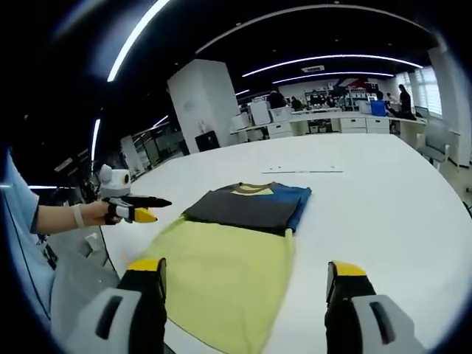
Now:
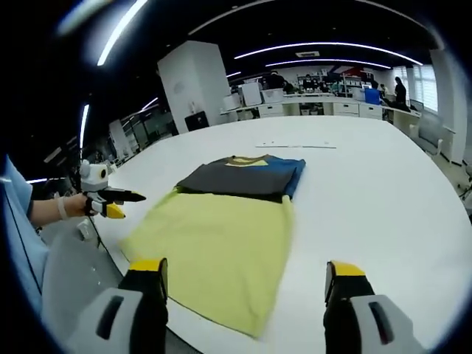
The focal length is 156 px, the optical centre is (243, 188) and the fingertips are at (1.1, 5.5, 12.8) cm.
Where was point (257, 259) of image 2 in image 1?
[257, 293]
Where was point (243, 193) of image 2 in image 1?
[247, 225]
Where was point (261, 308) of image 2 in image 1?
[257, 340]
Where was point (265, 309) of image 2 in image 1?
[261, 340]
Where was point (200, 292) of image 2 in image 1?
[202, 320]
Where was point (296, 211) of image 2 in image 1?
[299, 243]
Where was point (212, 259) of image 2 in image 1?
[214, 290]
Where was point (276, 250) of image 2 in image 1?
[275, 285]
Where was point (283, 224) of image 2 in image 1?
[284, 259]
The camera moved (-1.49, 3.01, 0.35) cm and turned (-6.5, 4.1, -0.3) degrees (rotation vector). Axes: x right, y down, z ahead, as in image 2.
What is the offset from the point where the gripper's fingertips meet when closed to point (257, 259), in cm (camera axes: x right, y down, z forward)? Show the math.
Match in image 1: (257, 293)
Lens distortion: large, but it has little effect on this depth
Corrected for the turn = (257, 293) rotated by (6.5, -4.1, 0.3) degrees = (245, 269)
Disparity in x = 245 - 257 = -12 px
Pixels from centre = 245 - 243 = 2 px
Depth = (focal length * move right - pixels from centre * move ahead) / disparity = (156 * (-1.49) - 2 * 0.35) / (-12) = (-232.44 - 0.7) / (-12) = -233.14 / (-12) = 19.4 cm
Right of the camera ~ 1.9 cm
Down from the camera ~ 9.5 cm
From the fingertips = (right, down, depth) - fingertips = (1.9, 9.5, 19.4) - (1.1, 5.5, 12.8) = (0.8, 4.0, 6.6) cm
Is that point where the fingertips would close? no
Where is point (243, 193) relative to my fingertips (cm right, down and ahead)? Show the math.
Match in image 1: (247, 225)
Lens distortion: small
Corrected for the turn = (247, 225) rotated by (6.5, -4.1, 0.3) degrees = (236, 207)
Disparity in y = 207 - 193 = 14 px
Pixels from centre = 207 - 188 = 19 px
Depth = (focal length * move down - pixels from centre * move ahead) / disparity = (156 * 3.01 - 19 * 0.35) / 14 = (469.56 - 6.65) / 14 = 462.91 / 14 = 33.1 cm
Right of the camera = (x - centre x) * depth / focal length = (243 - 243) * 33.1 / 156 = 0.0 cm
Down from the camera = (y - centre y) * depth / focal length = (193 - 188) * 33.1 / 156 = 1.1 cm
From the fingertips = (right, down, depth) - fingertips = (0.0, 1.1, 33.1) - (1.1, 5.5, 12.8) = (-1.1, -4.4, 20.3) cm
Is that point where the fingertips would close? no
